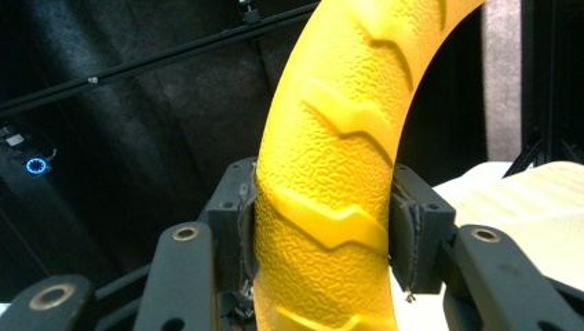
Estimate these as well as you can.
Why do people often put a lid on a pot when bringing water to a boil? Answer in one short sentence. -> A lid keeps the heat in, so the water boils faster.
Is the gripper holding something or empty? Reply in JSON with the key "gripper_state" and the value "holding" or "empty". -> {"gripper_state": "holding"}
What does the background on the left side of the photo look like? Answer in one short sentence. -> It is a dark, mostly black backdrop.
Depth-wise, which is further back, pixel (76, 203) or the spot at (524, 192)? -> Pixel (76, 203)
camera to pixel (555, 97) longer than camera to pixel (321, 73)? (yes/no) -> Yes
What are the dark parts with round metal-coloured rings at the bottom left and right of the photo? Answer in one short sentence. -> They are parts of the gripper's fingers and their linkages.
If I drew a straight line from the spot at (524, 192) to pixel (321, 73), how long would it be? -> 52.4 cm
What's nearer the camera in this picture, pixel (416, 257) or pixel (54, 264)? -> Pixel (416, 257)
